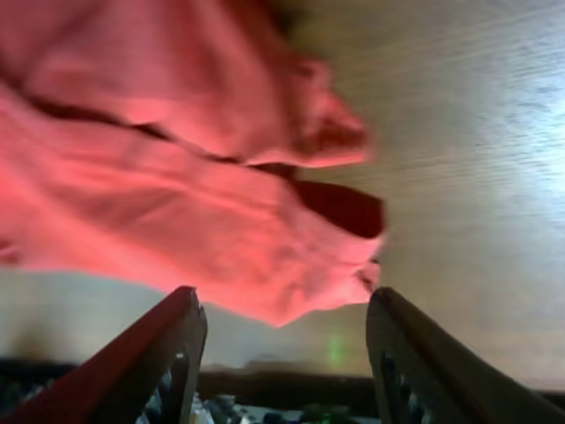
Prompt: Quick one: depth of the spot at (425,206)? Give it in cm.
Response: 18.9

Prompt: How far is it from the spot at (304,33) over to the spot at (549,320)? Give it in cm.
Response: 22.5

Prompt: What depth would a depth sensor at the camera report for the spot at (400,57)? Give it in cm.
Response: 14.1

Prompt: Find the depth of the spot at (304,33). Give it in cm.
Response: 14.2

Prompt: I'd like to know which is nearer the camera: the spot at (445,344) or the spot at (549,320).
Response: spot at (445,344)

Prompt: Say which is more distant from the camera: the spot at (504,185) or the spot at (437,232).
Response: spot at (437,232)

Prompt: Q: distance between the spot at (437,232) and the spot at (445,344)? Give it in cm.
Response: 14.0

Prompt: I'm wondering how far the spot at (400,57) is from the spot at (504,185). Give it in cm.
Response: 7.8

